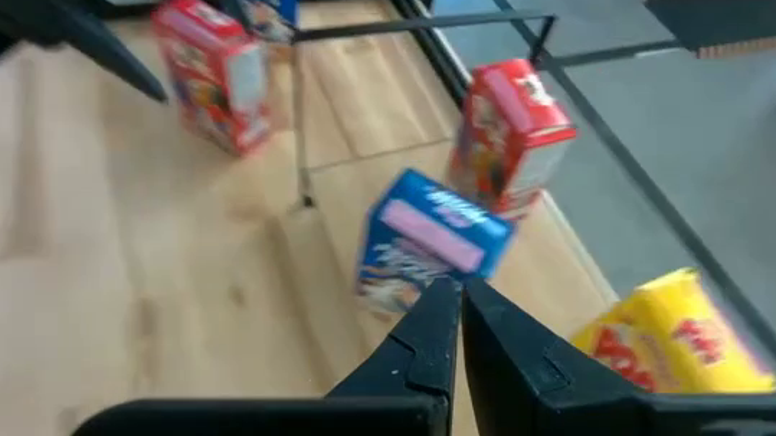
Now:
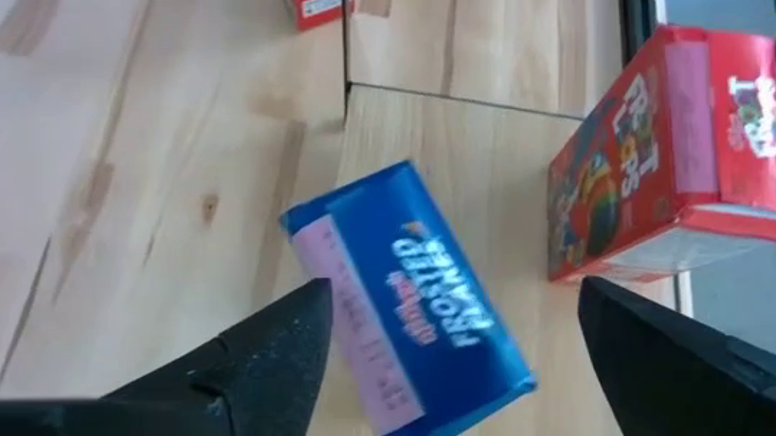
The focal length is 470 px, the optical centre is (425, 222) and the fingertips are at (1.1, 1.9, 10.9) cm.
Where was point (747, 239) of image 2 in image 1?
[559, 143]
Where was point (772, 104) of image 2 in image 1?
[538, 84]
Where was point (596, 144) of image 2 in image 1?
[470, 139]
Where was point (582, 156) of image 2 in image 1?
[466, 150]
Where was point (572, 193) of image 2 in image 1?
[471, 170]
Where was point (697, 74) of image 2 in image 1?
[502, 82]
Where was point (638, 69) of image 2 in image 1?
[473, 92]
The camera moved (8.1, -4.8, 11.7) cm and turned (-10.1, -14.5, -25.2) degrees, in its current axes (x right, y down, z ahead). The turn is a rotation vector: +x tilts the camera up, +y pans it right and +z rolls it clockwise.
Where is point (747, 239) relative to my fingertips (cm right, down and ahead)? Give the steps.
Same point in image 1: (559, 143)
Lens distortion: small
With the camera's turn undone = (559, 143) rotated by (10.1, 14.5, 25.2) degrees = (751, 147)
Parallax in y = 147 − 239 = -92 px
Pixels from centre = 147 − 222 = -75 px
Depth = (focal length × move down − pixels from centre × move ahead) / parallax = (470 × (-4.8) − (-75) × 11.7) / (-92) = (-2256 − (-877.5)) / (-92) = -1378.5 / (-92) = 15.0 cm
Right of the camera = (x − centre x) × depth / focal length = (747 − 425) × 15.0 / 470 = 10.3 cm
Down from the camera = (y − centre y) × depth / focal length = (239 − 222) × 15.0 / 470 = 0.5 cm
Offset = (right, down, depth) − fingertips = (10.3, 0.5, 15.0) − (1.1, 1.9, 10.9) = (9.2, -1.4, 4.1) cm
Between the fingers? no
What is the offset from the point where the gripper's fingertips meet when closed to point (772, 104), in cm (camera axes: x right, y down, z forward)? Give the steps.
Same point in image 1: (538, 84)
Lens distortion: small
With the camera's turn undone = (538, 84) rotated by (10.1, 14.5, 25.2) degrees = (764, 71)
Parallax in y = 71 − 104 = -33 px
Pixels from centre = 71 − 222 = -151 px
Depth = (focal length × move down − pixels from centre × move ahead) / parallax = (470 × (-4.8) − (-151) × 11.7) / (-33) = (-2256 − (-1766.7)) / (-33) = -489.3 / (-33) = 14.8 cm
Right of the camera ≈ 11.1 cm
Down from the camera ≈ -3.8 cm
Offset = (right, down, depth) − fingertips = (11.1, -3.8, 14.8) − (1.1, 1.9, 10.9) = (10.0, -5.7, 3.9) cm
Between the fingers? no
